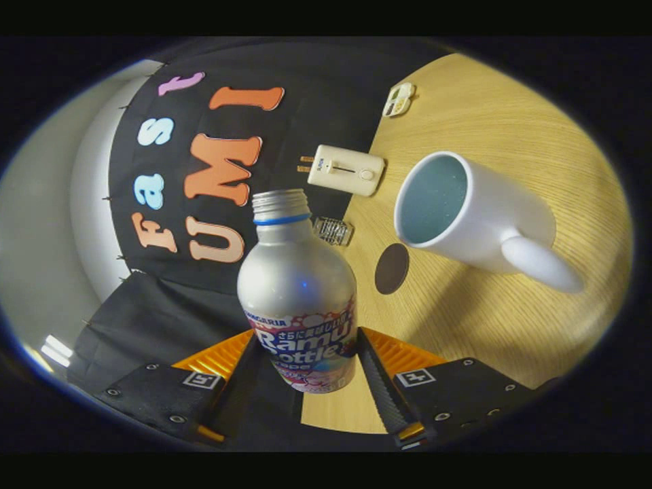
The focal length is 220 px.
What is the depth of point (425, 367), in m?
0.075
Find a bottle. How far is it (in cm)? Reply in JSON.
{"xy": [297, 299], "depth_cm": 10.0}
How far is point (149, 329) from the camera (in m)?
1.110
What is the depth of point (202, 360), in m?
0.096
